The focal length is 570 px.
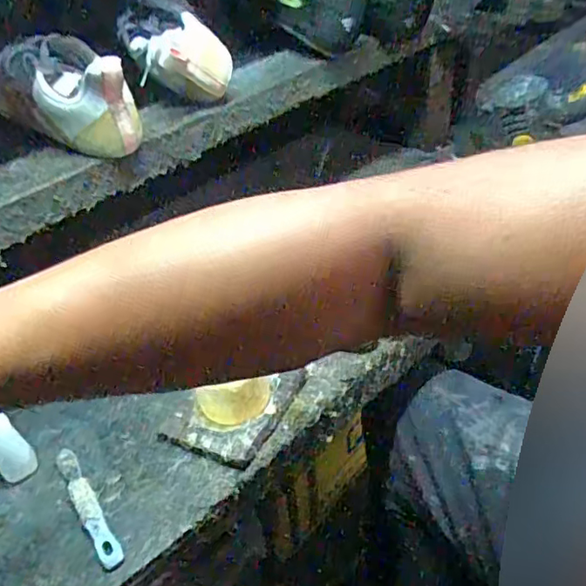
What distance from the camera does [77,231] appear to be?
1.786 ft

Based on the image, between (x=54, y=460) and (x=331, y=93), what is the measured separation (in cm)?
52.0

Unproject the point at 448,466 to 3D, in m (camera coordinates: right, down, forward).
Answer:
(0.161, 0.180, 0.577)

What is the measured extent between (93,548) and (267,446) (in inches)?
6.39

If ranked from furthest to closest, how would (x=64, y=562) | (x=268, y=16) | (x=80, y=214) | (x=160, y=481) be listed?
(x=268, y=16), (x=80, y=214), (x=160, y=481), (x=64, y=562)

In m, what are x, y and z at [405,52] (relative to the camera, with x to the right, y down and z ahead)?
(0.153, -0.322, 0.790)

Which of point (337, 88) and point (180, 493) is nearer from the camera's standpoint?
point (180, 493)

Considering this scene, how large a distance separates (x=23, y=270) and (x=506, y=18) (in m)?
0.655

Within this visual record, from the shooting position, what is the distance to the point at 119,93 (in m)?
0.514

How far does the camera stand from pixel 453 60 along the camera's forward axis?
801mm

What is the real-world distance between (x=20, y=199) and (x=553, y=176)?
1.404 ft

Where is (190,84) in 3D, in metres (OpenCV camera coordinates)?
(-0.102, -0.208, 0.586)

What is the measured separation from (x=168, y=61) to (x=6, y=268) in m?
0.242

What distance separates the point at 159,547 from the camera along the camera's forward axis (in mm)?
439

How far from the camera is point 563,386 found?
1.885 feet

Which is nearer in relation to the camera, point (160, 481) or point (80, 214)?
point (160, 481)

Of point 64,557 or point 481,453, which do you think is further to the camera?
point 481,453

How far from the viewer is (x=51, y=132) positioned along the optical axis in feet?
1.770

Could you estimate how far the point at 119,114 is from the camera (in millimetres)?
524

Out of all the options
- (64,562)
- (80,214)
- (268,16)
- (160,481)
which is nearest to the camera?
(64,562)

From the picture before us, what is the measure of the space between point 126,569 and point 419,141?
72.7cm

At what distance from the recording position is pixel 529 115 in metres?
0.797

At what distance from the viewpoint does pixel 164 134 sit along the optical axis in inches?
23.01
